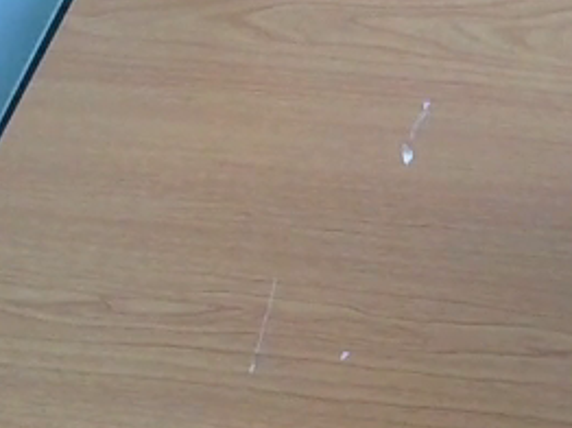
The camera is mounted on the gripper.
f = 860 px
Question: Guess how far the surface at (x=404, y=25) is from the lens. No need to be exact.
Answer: 47 cm.

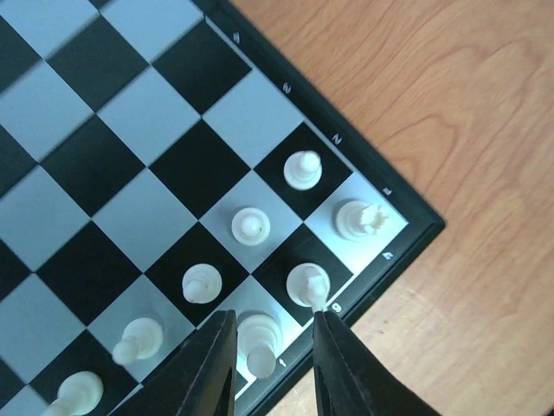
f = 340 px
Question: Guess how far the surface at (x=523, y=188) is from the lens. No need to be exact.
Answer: 17 cm.

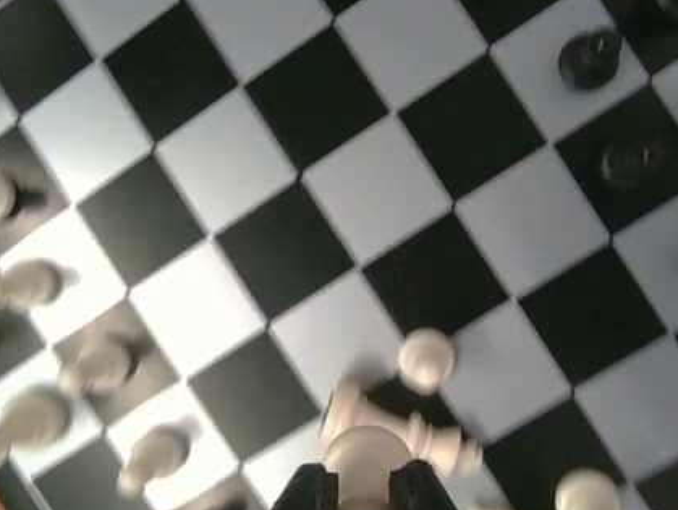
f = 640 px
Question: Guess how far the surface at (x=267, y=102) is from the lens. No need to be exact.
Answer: 19 cm.

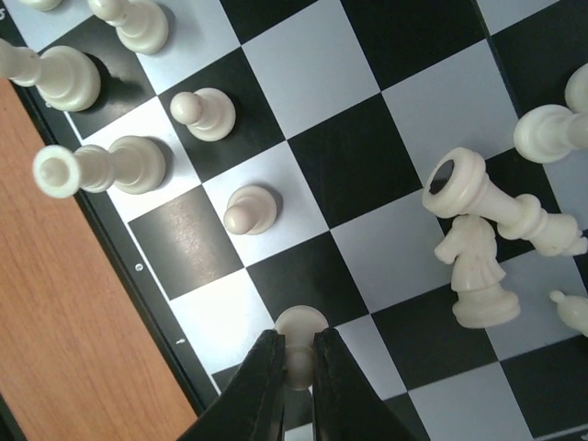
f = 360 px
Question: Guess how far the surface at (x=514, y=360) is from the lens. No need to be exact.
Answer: 12 cm.

